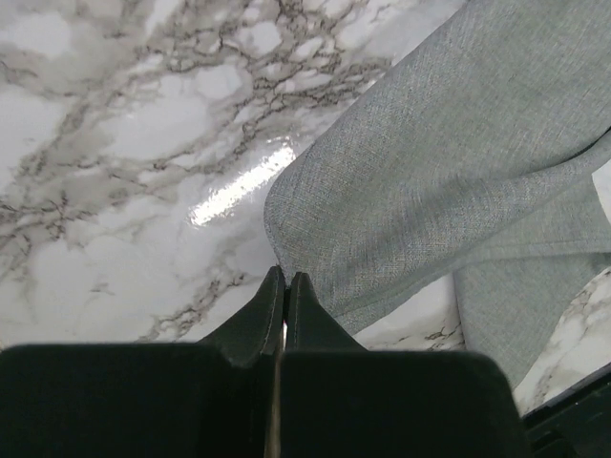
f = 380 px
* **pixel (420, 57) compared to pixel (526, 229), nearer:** Pixel (420, 57)
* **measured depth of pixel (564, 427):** 12 inches
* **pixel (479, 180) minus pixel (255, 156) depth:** -2 inches
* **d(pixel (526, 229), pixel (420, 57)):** 6 inches
